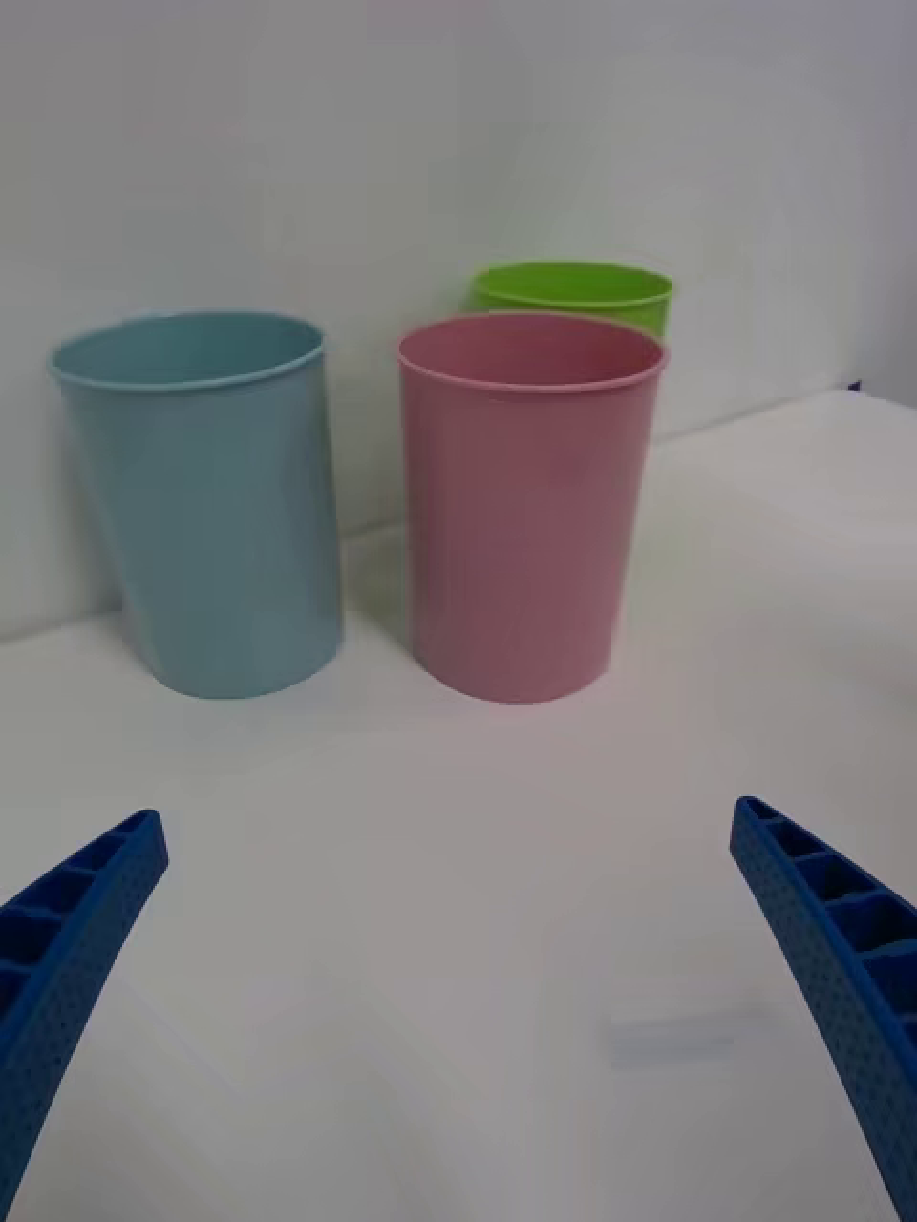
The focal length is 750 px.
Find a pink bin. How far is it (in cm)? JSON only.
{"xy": [524, 468], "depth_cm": 41.4}
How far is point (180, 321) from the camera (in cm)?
51.5
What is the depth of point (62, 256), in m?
0.486
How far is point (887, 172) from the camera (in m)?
0.885
